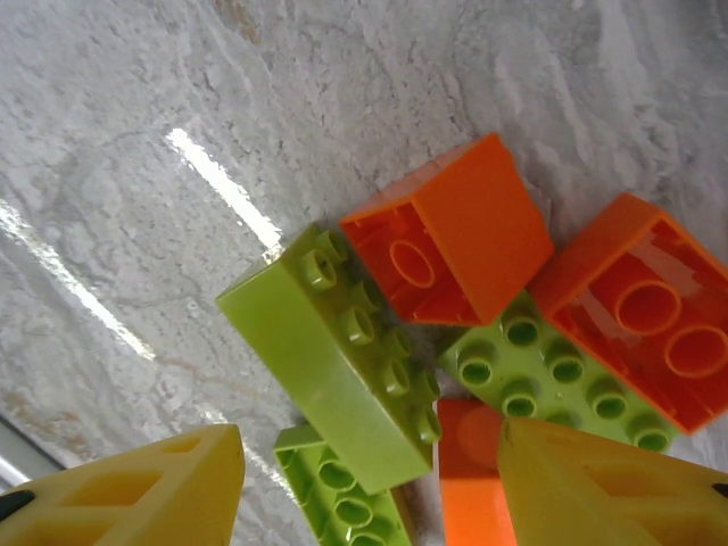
Which way, and how far, should the hand shift sideways to be centered on the lime green brick at (330, 364)? Tell me briefly.
Estimate: 9 millimeters to the left.
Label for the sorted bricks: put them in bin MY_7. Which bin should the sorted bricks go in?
The sorted bricks should go in bin MY_7.
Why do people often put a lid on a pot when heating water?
A lid keeps the heat in, so the water boils sooner.
In the tool frame, what's the up-or-down component of the offset to the lime green brick at (330, 364) from the tool axis? Tell me briefly.
Offset is 11 millimeters up.
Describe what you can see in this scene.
Several orange and green toy building bricks lie in a loose pile on a grey, marble-like surface. Some are turned over or on their sides, and two yellow gripper fingers reach in from the bottom of the view. Bright streaks of reflected light show on the surface.
Estimate the distance between the camera and the lime green brick at (330, 364). Tell me briefly.
It's about 100 millimeters away.
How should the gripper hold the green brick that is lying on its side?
Grip it across its narrow width.
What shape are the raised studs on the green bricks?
Short, round cylinders
